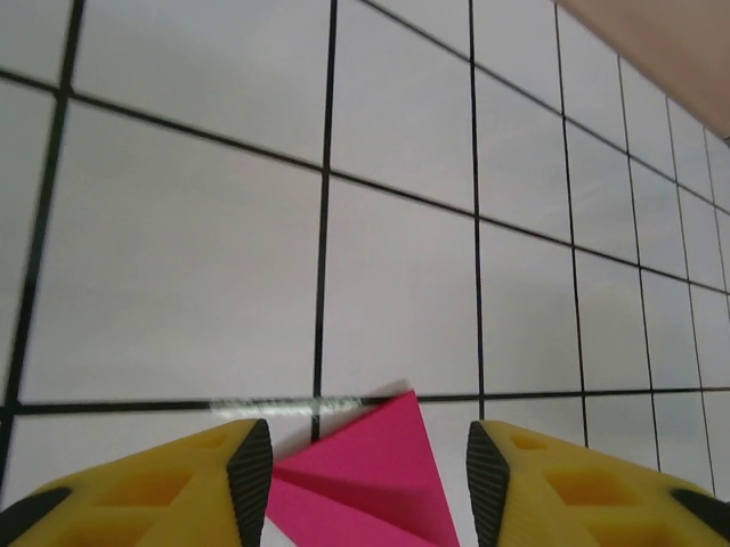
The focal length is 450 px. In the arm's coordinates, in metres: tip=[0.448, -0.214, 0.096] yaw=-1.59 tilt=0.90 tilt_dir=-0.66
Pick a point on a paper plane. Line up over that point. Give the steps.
Paper plane: at (363, 487)
Going straight down, the gripper lands at: (224, 413)
Error right in the picture ≈ 0.061 m
Error up in the picture ≈ -0.033 m
Picture right, in the arm's axes = (cos(yaw), sin(yaw)) = (cos(-1.59), sin(-1.59)) = (-0.019, -1.000)
Picture up, in the arm's axes = (-sin(yaw), cos(yaw)) = (1.000, -0.019)
Move = error right × picture right + error up × picture up = 0.061 × (-0.019, -1.000) + (-0.033) × (1.000, -0.019) = (-0.034, -0.060) m
Target = tip + move = (0.448, -0.214) + (-0.034, -0.060) = (0.414, -0.274) m
Length of the move = √((-0.034)² + (-0.060)²) = 0.069 m
Lined up already (within 0.02 m)? 0.069 ≥ 0.02, so no
